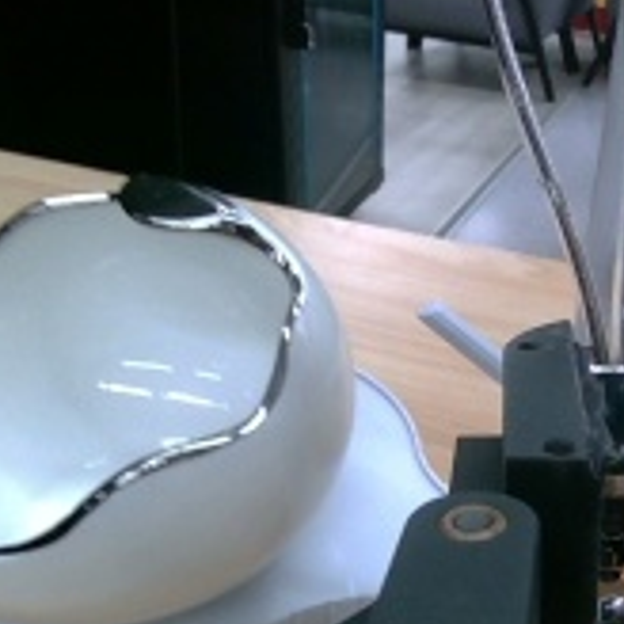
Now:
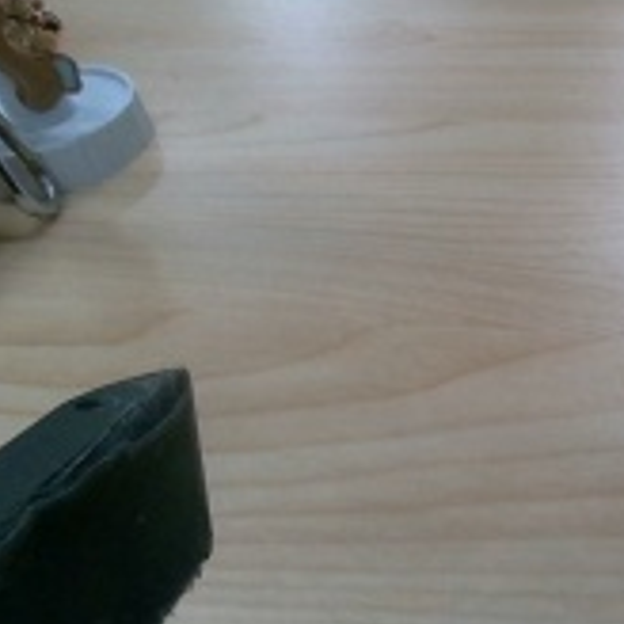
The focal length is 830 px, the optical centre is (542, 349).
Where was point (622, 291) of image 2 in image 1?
out of view
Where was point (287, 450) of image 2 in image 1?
out of view
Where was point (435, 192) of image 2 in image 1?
out of view
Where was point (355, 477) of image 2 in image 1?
out of view
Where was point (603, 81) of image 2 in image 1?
out of view
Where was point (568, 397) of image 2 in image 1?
out of view
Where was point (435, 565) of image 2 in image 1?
out of view
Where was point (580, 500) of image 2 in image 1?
out of view
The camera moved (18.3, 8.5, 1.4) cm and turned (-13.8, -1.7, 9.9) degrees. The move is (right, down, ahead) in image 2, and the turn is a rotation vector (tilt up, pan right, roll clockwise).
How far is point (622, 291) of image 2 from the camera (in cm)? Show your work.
Same point in image 1: out of view, so can't triangulate
Estimated depth ≈ 20.9 cm
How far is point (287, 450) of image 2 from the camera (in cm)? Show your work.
Same point in image 1: out of view, so can't triangulate
Estimated depth ≈ 17.7 cm
